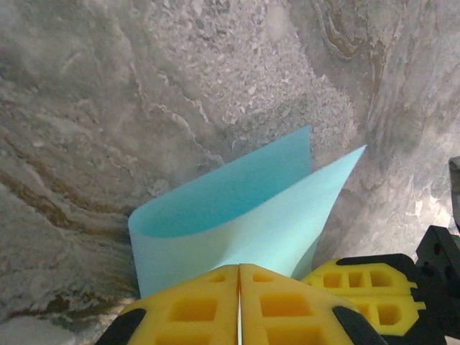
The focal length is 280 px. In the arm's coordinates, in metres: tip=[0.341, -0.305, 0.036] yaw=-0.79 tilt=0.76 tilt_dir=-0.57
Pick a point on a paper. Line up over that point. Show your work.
Paper: pixel (246, 200)
Going straight down, the gripper lands at: (202, 254)
Error right in the picture ≈ 0.023 m
Error up in the picture ≈ 0.016 m
Picture right, in the arm's axes = (cos(yaw), sin(yaw)) = (cos(-0.79), sin(-0.79)) = (0.704, -0.710)
Picture up, in the arm's axes = (-sin(yaw), cos(yaw)) = (0.710, 0.704)
Move = error right × picture right + error up × picture up = 0.023 × (0.704, -0.710) + 0.016 × (0.710, 0.704) = (0.028, -0.005) m
New position = tip + move = (0.341, -0.305) + (0.028, -0.005) = (0.369, -0.310) m
Distance to move = √(0.028² + (-0.005)²) = 0.028 m
Lined up before moving (within 0.02 m)? 0.028 ≥ 0.02, so no
